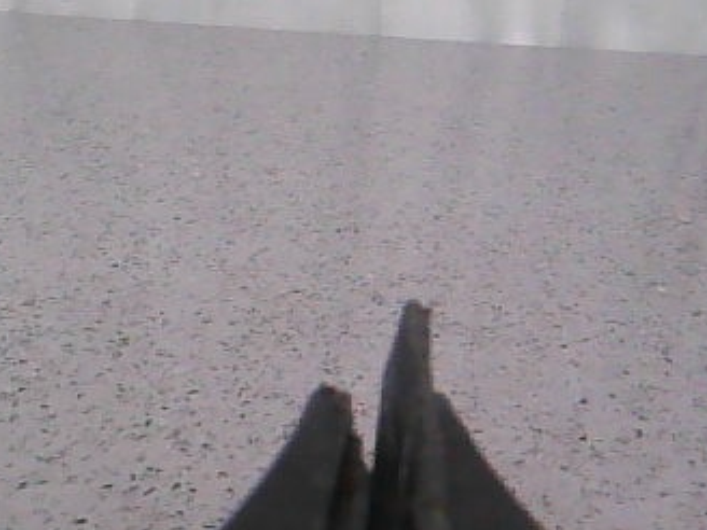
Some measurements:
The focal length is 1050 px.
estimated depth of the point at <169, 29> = 751 millimeters
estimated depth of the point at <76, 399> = 302 millimeters
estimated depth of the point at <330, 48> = 719 millimeters
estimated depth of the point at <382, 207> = 447 millimeters
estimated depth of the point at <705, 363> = 335 millimeters
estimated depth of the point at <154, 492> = 264 millimeters
